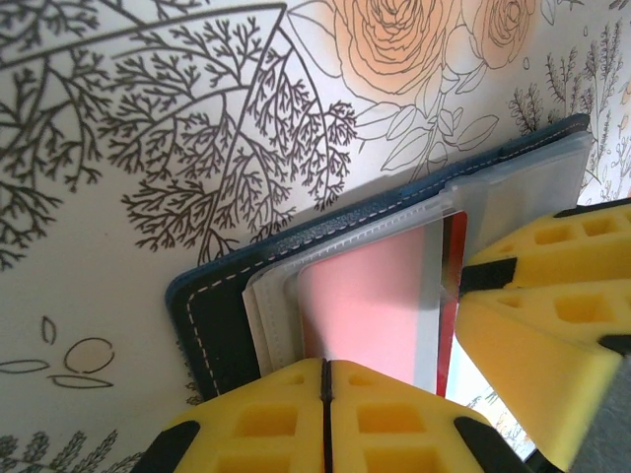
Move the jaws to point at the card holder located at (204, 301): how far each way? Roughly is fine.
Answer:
Left: 1 inch, up: 1 inch.
